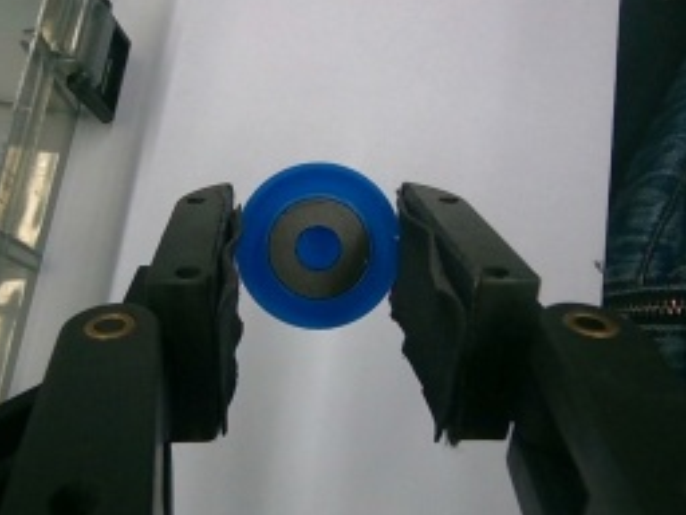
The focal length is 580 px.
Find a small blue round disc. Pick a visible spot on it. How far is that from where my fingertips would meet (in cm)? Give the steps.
Where the fingertips would meet: pixel (304, 232), depth ≈ 10.8 cm
Small blue round disc: pixel (314, 256), depth ≈ 9.5 cm
Forward = object depth - fingertip depth = 9.5 - 10.8 = -1.3 cm
Right of the fingertips ≈ 0.1 cm
Down from the fingertips ≈ 0.4 cm
Total distance = √(forward² + right² + down²) = √((-1.3)² + 0.1² + 0.4²) = 1.4 cm
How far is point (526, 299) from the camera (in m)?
0.073
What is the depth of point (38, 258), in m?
0.166
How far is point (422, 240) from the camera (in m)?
0.090
